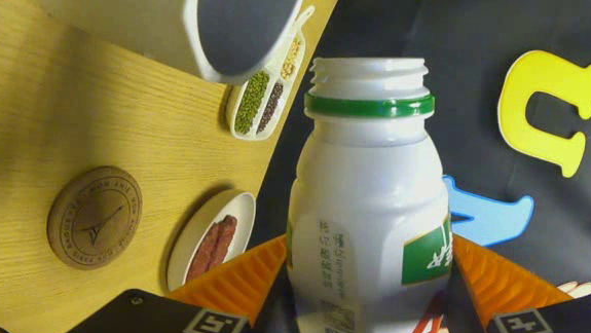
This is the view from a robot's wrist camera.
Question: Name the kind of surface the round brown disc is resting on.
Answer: A light wood-grain surface

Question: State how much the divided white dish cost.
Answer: Can't tell from the photo

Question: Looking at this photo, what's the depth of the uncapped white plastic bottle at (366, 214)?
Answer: Approx. 9.1 cm.

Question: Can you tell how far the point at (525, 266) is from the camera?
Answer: Approx. 70.3 cm.

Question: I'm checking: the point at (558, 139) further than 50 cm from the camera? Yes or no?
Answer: Yes.

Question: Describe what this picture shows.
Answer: A gripper with orange fingers is at an open white plastic bottle with a green ring around its neck, with dishes of food, a round wooden disc and colourful letter shapes around it.

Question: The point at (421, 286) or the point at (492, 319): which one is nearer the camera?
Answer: The point at (492, 319).

